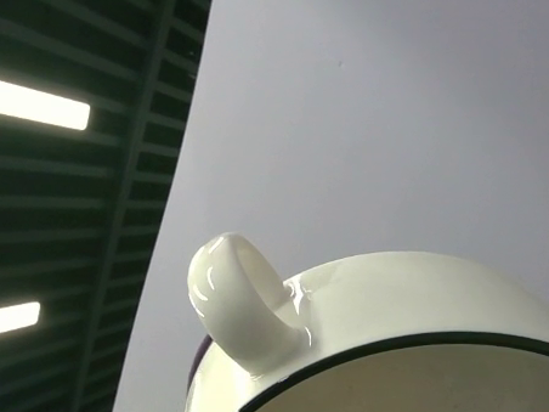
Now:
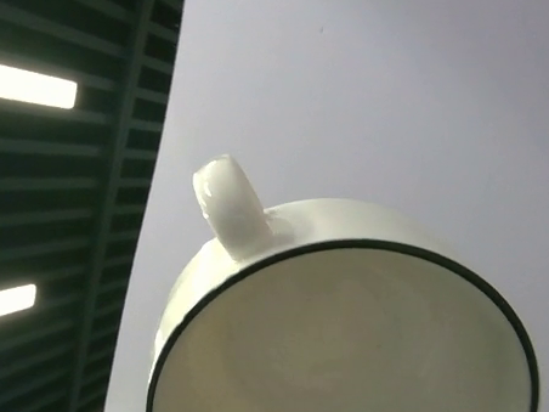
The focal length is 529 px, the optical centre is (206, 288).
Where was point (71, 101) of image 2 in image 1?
[83, 123]
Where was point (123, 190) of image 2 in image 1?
[131, 211]
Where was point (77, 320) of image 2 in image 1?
[79, 338]
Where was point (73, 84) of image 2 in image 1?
[86, 106]
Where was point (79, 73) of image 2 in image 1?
[92, 96]
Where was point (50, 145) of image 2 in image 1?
[61, 164]
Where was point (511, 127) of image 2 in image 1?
[525, 161]
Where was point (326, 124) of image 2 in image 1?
[341, 153]
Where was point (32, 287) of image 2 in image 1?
[36, 304]
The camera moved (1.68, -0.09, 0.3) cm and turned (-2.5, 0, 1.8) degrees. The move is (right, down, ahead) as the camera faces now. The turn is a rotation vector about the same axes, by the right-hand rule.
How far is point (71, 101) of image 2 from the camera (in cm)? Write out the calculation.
In image 1: (83, 123)
Lens distortion: small
With the camera's turn undone = (83, 123) rotated by (2.5, 0, -1.8) degrees = (76, 101)
Parallax in x = 76 - 71 = 5 px, too small to triangulate
Depth by eye ≈ 182.0 cm
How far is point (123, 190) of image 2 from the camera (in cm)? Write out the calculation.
In image 1: (131, 211)
Lens distortion: small
With the camera's turn undone = (131, 211) rotated by (2.5, 0, -1.8) degrees = (128, 190)
Parallax in x = 128 - 123 = 5 px, too small to triangulate
Depth by eye ≈ 223.0 cm
